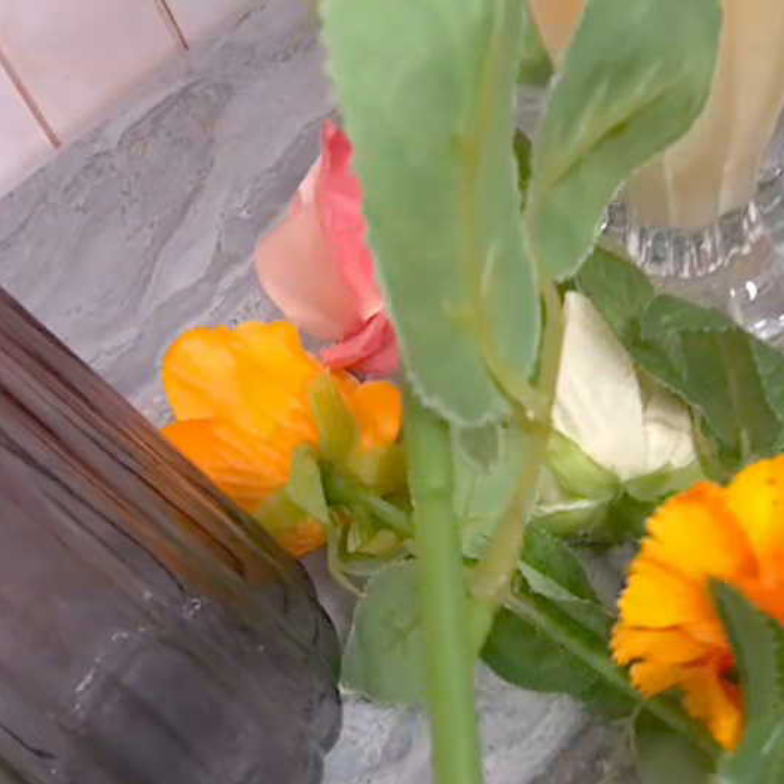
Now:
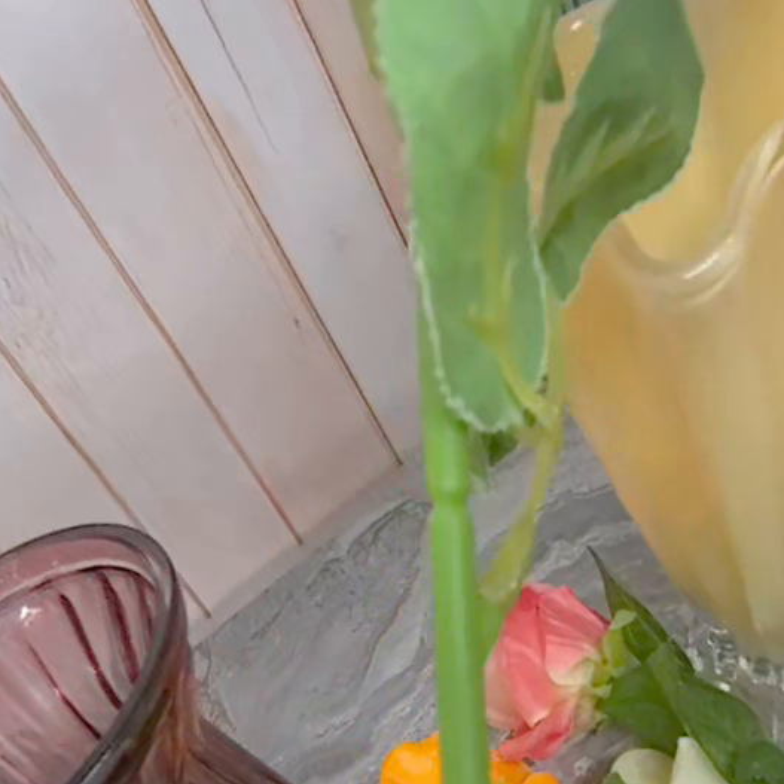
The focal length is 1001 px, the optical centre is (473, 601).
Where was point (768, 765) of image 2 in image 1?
[675, 323]
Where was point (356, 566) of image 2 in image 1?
[130, 162]
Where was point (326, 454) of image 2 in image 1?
[85, 23]
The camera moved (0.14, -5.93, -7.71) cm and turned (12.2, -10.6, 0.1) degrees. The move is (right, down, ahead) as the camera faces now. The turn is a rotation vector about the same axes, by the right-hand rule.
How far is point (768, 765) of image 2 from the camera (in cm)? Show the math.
Match in image 1: (675, 323)
Lens distortion: small, but non-square pixels can throw off triangulation
Depth ~ 30.5 cm
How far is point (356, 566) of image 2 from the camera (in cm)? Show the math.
Match in image 1: (130, 162)
Lens distortion: small, but non-square pixels can throw off triangulation
Depth ~ 54.0 cm
